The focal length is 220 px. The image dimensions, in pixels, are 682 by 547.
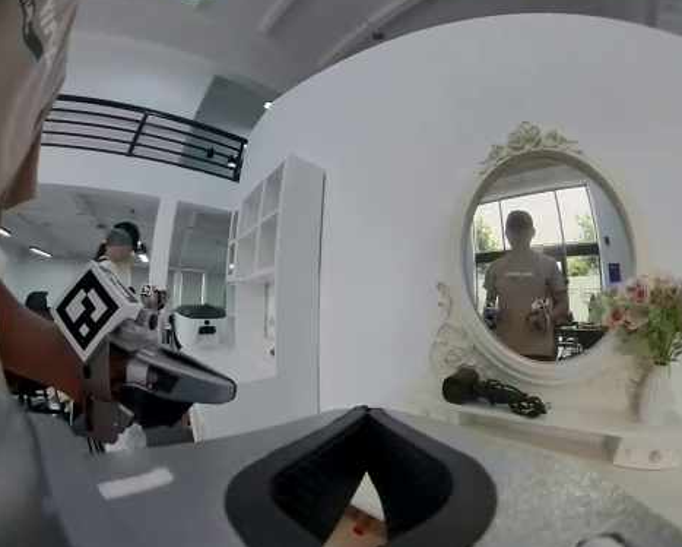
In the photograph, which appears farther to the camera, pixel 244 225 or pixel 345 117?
pixel 244 225

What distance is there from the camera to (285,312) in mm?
1022

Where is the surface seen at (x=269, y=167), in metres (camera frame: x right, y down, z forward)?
(-0.672, -0.988, 1.985)

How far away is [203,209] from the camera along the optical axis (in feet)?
8.802

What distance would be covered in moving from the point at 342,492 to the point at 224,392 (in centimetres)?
16.6

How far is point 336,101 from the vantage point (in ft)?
4.278

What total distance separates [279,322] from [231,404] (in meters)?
0.417

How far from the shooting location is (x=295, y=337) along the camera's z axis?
3.414 ft

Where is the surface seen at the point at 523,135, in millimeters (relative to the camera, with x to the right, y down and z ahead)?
(481, -401, 448)

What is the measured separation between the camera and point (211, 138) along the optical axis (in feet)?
9.085

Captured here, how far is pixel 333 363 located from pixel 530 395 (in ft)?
2.701

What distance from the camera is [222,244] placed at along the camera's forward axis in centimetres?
427.4

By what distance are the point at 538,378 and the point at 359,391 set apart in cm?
67.8

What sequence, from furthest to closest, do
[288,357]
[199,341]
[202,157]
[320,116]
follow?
[202,157] → [199,341] → [320,116] → [288,357]

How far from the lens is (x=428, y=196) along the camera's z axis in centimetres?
72.2

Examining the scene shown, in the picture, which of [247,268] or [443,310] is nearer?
[443,310]

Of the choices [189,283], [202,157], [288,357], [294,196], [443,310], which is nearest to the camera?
[443,310]

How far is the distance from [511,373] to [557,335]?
154mm

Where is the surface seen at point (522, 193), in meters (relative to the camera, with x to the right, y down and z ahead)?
(0.502, -0.244, 0.500)

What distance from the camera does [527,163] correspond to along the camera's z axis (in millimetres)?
478

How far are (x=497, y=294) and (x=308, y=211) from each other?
0.960m

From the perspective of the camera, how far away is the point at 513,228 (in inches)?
20.20

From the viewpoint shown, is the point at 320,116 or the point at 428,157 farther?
the point at 320,116
